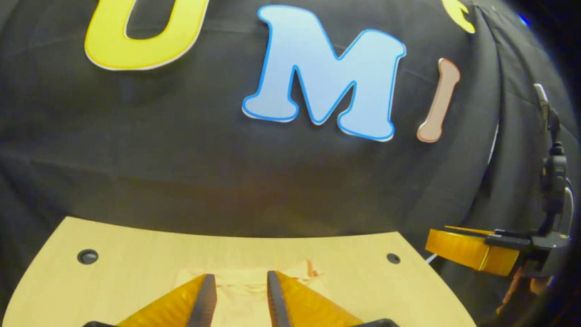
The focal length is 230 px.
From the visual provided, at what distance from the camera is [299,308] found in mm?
95

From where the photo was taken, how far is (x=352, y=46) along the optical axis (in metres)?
0.502

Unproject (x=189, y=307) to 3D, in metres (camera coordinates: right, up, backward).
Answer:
(-0.047, -0.083, -0.085)

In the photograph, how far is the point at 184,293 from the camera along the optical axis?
0.098 meters

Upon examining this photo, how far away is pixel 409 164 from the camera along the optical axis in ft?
2.334

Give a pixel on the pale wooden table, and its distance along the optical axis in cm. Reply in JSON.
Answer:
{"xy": [122, 270], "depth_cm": 37.8}

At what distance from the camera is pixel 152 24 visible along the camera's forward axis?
0.363 metres

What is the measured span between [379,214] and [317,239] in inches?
9.96

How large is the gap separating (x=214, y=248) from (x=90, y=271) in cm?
35.7

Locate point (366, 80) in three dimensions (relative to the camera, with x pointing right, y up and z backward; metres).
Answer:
(0.210, 0.248, -0.547)

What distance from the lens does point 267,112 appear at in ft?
1.695

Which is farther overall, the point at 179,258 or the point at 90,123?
the point at 179,258

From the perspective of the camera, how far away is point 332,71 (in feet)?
1.699

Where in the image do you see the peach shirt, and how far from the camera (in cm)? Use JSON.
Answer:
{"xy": [243, 323], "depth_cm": 34.4}

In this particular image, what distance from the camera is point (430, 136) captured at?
2.135ft

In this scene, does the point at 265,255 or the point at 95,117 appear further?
the point at 265,255

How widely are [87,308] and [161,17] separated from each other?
768 mm

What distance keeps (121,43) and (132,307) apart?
2.222 feet
